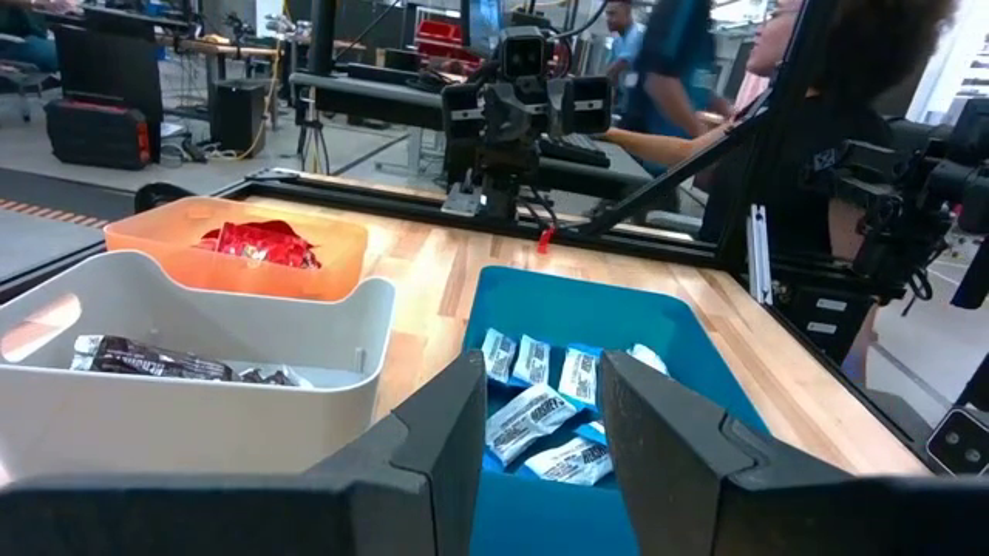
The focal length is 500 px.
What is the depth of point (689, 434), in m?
0.07
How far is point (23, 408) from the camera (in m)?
0.22
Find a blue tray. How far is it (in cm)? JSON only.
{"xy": [536, 518], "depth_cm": 23.3}
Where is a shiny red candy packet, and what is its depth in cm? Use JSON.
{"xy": [269, 241], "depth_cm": 43.5}
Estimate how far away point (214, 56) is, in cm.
472.7
